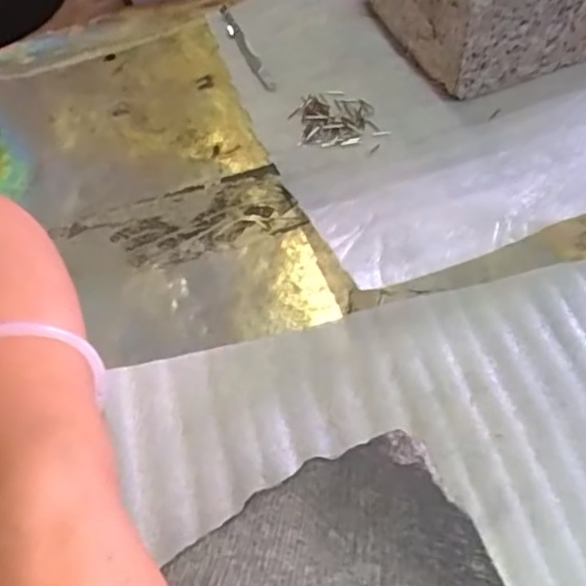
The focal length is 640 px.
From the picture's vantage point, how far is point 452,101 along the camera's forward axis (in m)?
0.426

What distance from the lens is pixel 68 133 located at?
0.440 m

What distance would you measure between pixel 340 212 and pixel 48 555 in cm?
25.7

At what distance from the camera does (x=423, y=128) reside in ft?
1.355

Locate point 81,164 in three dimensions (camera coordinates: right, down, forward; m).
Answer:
(-0.137, -0.084, 0.422)

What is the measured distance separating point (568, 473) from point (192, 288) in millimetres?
214

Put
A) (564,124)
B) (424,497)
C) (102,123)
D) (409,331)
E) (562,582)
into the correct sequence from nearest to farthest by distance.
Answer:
(424,497), (562,582), (409,331), (564,124), (102,123)

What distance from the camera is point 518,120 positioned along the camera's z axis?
0.406 meters

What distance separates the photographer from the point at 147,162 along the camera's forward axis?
0.423m

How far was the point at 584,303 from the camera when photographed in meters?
0.330

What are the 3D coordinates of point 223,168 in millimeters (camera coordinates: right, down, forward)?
(-45, -81, 414)

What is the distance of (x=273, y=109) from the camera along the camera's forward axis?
1.438 feet

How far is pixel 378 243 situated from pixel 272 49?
22.1 centimetres

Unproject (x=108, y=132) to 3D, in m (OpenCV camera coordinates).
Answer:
(-0.125, -0.110, 0.438)

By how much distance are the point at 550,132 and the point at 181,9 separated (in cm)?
30.4

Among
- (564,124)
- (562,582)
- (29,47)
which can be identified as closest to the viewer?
(562,582)

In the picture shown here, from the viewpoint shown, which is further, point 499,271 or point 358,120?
point 358,120

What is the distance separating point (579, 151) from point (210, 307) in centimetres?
23.7

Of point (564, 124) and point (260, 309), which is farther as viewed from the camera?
point (564, 124)

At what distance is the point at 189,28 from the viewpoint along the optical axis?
1.640ft

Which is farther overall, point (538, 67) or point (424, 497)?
point (538, 67)

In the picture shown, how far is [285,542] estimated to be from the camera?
0.229 meters

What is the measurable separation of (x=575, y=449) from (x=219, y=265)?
0.210 meters
